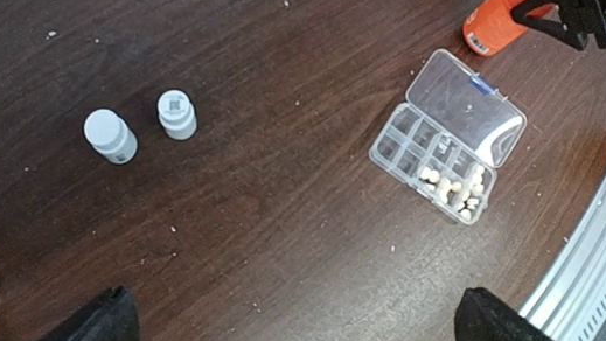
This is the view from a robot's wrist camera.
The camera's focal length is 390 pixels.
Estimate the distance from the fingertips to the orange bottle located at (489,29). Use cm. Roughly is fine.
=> The orange bottle located at (489,29) is 38 centimetres away.
